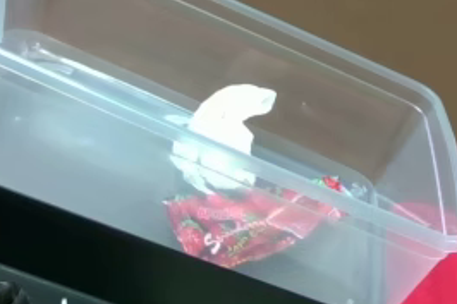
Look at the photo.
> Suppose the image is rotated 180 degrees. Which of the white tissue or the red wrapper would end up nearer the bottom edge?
The white tissue.
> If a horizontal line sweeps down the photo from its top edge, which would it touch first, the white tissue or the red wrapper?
The white tissue.
